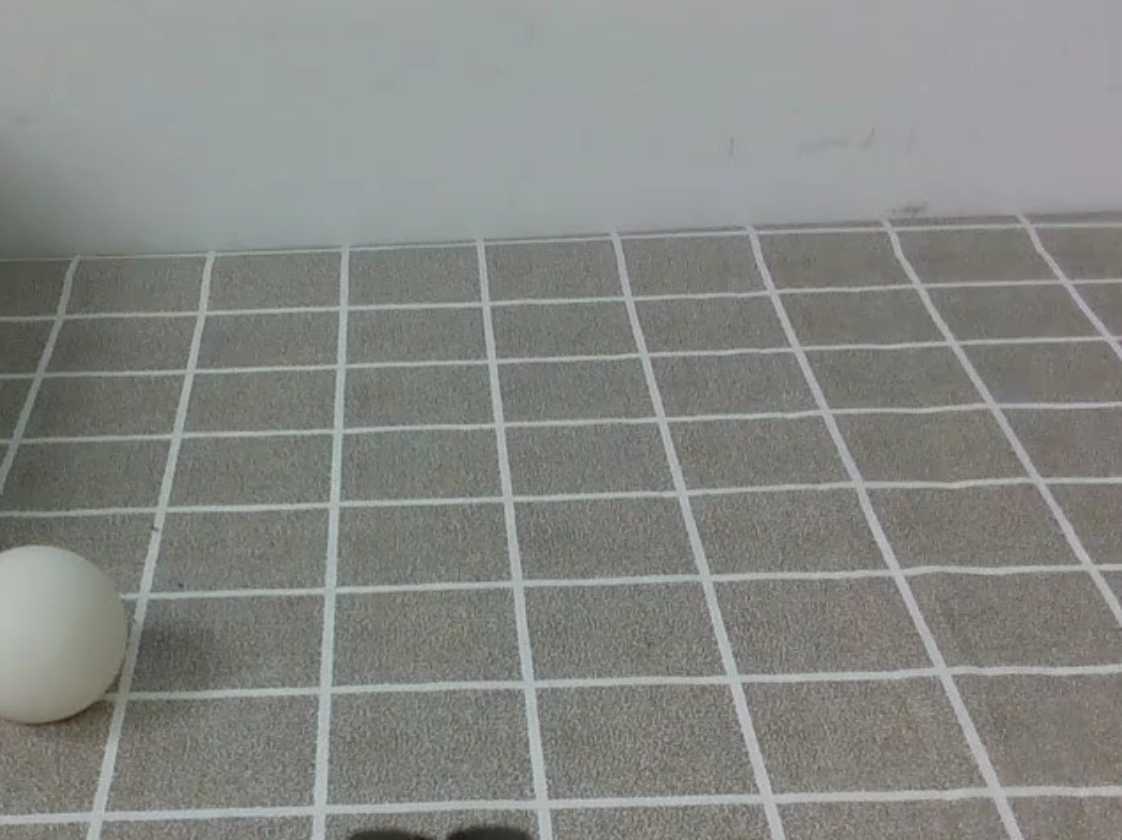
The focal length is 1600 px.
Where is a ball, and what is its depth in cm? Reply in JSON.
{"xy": [39, 618], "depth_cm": 36.0}
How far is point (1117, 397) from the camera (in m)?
0.489
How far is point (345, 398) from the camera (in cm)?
50.4
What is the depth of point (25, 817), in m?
0.355
